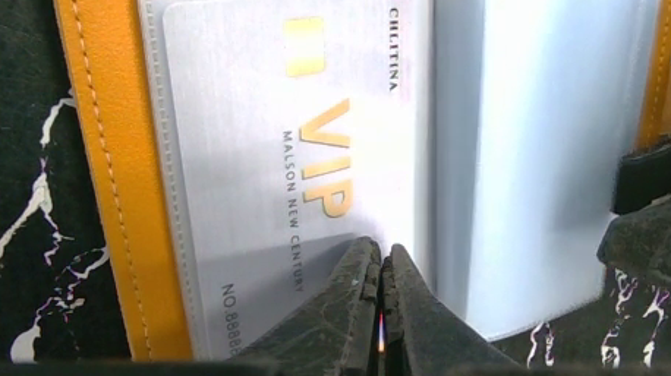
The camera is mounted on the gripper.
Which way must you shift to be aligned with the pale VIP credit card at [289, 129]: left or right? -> I'd say left.
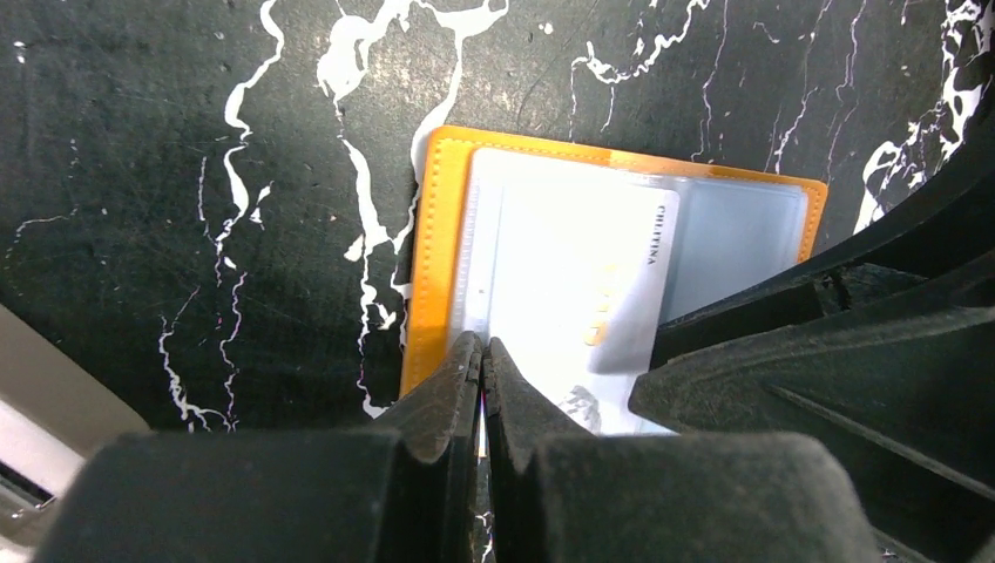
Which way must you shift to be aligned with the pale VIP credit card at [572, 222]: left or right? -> I'd say right.
